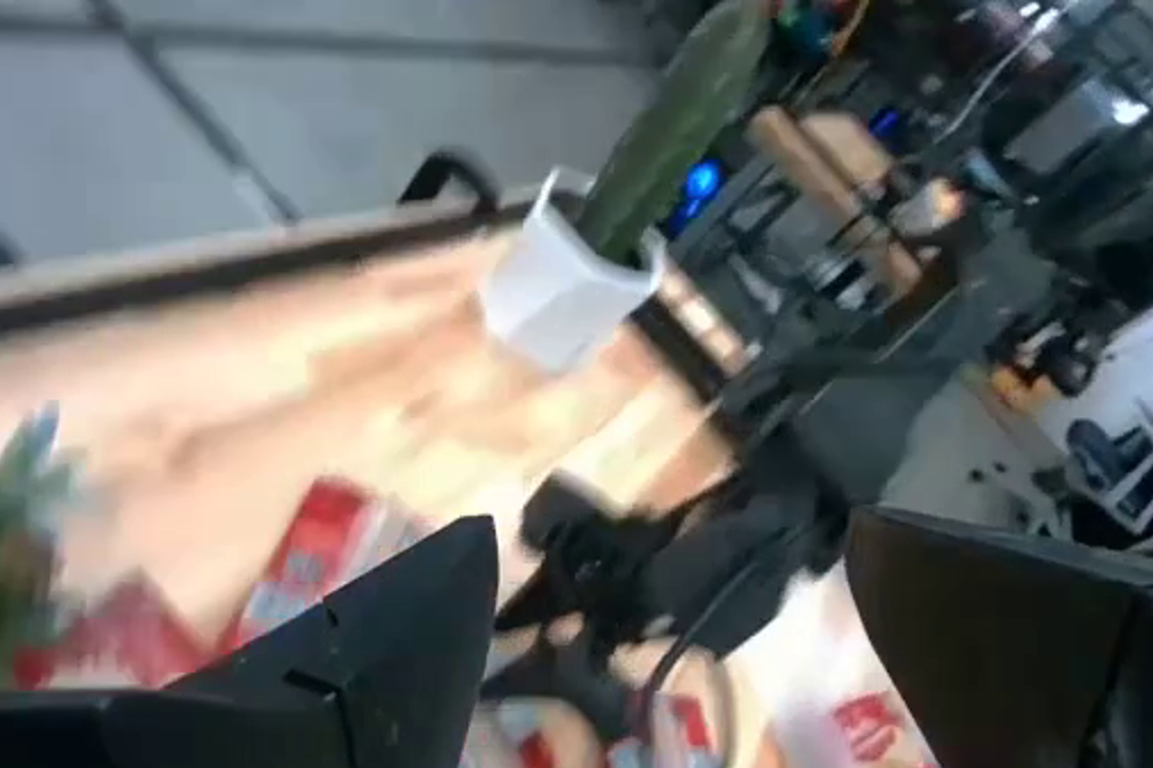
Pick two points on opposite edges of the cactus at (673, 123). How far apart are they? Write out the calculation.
Actual size ≈ 5.5 cm
Edges: (649, 107), (707, 146)
Size in the image = √((707 - 649)² + (146 - 107)²) = 70 px
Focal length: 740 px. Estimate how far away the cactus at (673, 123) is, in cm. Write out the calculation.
Depth = focal length × actual size / size in the image = 740 × 5.5 / 70 = 58.1 cm
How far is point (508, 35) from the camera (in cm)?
284.1
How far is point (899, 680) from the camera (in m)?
0.092
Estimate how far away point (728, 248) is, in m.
2.773
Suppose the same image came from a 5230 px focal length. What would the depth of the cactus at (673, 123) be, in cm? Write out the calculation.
Depth = focal length × actual size / size in the image = 5230 × 5.5 / 70 = 410.9 cm
